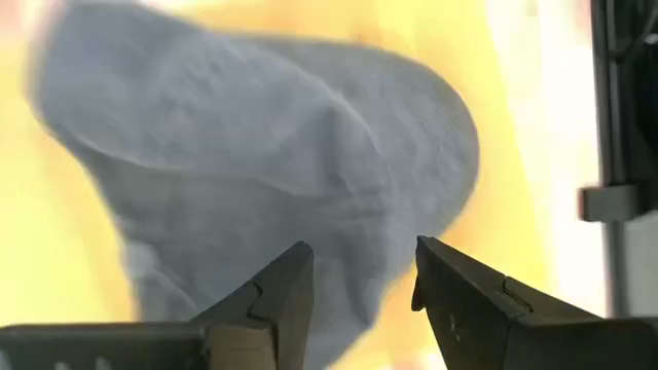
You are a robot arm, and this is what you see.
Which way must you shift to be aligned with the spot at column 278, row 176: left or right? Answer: left
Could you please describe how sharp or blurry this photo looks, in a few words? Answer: Quite blurry overall
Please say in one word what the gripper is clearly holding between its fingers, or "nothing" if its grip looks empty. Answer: Nothing
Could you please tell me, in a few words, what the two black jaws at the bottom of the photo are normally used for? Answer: Grasping and picking up objects
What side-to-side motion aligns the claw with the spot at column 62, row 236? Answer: 6.8 inches left
